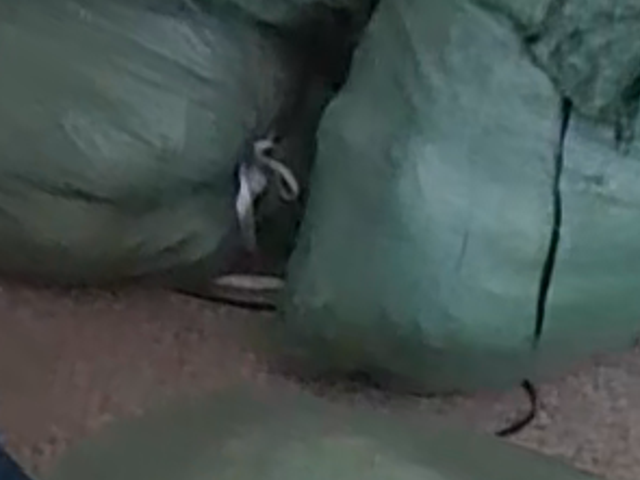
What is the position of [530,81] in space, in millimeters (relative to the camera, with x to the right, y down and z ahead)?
(221, -166, 1303)

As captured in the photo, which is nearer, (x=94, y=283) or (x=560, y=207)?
(x=560, y=207)

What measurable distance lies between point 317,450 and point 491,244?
66.3 centimetres

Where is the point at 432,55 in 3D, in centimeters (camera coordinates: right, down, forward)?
(12.2, -19.9, 133.7)

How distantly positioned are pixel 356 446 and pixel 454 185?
640 millimetres

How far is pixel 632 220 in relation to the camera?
133.4 centimetres

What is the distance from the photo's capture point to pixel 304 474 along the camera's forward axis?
71.5cm

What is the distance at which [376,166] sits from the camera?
1.384 meters

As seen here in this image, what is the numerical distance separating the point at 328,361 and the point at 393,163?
266 millimetres

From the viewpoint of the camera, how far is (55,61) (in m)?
1.629

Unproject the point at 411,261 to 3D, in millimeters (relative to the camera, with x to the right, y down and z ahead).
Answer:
(105, 25, 1433)

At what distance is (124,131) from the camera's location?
5.142ft

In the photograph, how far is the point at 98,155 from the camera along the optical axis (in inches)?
61.60

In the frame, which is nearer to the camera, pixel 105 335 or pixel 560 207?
pixel 560 207

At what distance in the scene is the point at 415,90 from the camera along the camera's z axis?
136.7 centimetres

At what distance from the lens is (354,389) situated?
1521 millimetres

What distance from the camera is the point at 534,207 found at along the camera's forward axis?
52.34 inches

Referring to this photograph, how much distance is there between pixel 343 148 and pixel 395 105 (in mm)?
80

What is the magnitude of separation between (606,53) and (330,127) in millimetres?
322

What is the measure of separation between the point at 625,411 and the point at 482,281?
0.831 feet
